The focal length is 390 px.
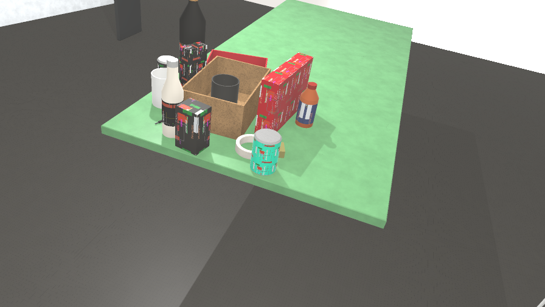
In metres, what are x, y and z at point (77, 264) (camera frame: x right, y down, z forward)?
(-0.870, 0.492, 1.750)

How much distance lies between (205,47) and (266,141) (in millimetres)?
484

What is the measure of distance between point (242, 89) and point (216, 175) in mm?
1053

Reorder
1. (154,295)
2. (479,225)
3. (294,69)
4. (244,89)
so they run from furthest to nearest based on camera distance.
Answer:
(479,225) > (154,295) > (244,89) > (294,69)

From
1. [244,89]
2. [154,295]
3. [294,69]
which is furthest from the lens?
[154,295]

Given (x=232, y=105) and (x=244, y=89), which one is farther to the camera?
(x=244, y=89)

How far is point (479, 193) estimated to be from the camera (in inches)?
103.56

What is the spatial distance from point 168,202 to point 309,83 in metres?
1.228

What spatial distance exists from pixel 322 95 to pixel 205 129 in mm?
603

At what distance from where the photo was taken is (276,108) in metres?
1.167

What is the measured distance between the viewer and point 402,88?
169.4cm

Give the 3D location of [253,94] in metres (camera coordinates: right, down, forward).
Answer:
(-0.057, -0.181, 1.208)

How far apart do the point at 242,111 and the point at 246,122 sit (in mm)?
87

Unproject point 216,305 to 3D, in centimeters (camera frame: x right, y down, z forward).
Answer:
(-24.1, 65.1, 168.3)

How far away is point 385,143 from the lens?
4.270 feet

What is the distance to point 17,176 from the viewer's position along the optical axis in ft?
7.000

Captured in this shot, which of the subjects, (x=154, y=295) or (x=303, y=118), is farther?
(x=154, y=295)

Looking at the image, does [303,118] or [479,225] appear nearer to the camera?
[303,118]

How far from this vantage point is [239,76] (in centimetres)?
140.5

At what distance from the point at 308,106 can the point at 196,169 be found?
131.2 centimetres

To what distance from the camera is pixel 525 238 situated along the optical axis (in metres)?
2.327

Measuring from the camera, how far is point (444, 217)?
7.806ft

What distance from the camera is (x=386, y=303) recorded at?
5.957ft
